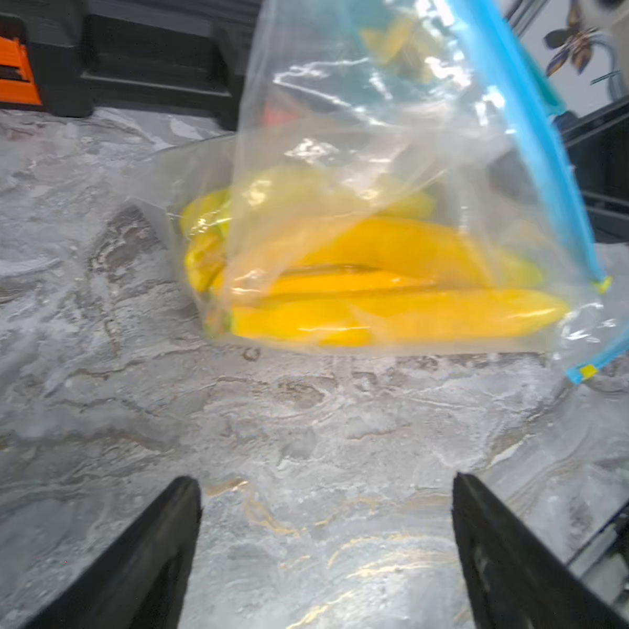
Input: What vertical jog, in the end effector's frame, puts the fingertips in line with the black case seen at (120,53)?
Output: 5.0 in up
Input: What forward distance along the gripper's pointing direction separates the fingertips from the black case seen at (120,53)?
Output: 12.0 in
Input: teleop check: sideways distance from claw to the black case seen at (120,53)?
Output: 7.2 in left
